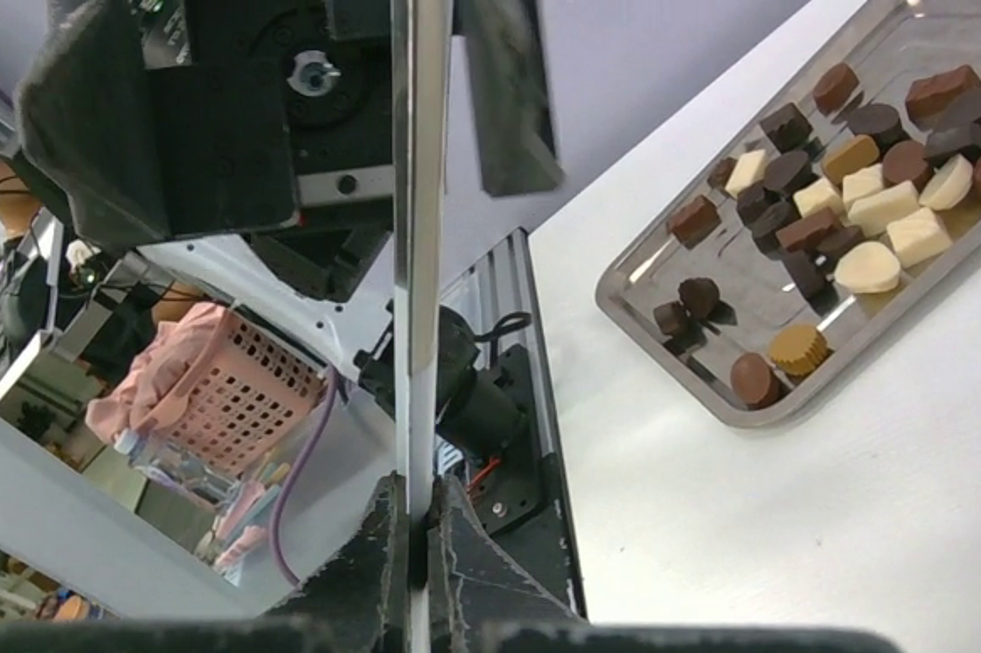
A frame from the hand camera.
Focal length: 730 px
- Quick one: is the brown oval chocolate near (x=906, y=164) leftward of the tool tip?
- no
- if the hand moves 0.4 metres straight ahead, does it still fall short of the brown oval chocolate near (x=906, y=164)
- no
